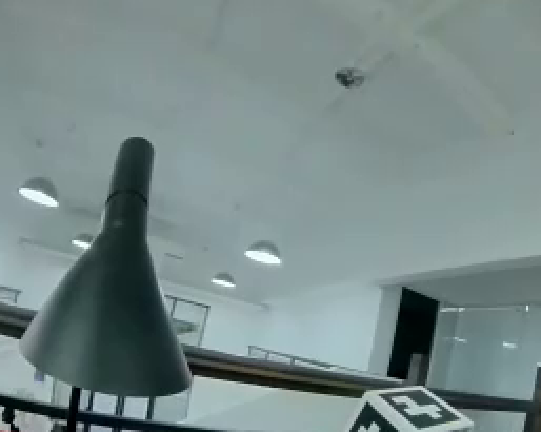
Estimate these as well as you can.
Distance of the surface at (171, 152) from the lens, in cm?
513.0

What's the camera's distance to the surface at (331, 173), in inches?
179.6

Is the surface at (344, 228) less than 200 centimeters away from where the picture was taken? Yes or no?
no

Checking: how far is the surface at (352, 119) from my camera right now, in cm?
361.4

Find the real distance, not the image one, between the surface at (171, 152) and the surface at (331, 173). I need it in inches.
96.1

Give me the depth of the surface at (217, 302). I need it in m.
6.705

